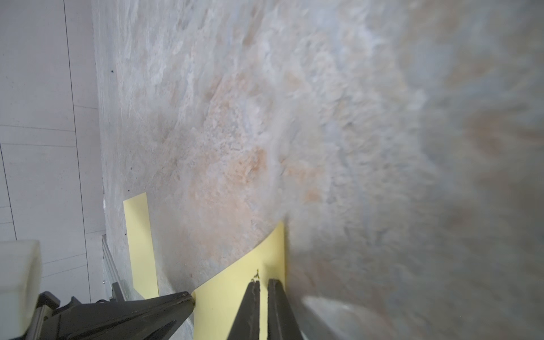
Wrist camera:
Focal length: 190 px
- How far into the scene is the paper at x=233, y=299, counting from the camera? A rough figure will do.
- Around 5in.
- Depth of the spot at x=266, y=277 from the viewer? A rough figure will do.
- Around 4in.
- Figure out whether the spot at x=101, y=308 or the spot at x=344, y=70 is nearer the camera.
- The spot at x=344, y=70.
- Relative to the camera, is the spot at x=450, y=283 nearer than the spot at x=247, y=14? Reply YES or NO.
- YES.
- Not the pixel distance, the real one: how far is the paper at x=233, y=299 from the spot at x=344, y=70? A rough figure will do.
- Around 5in.
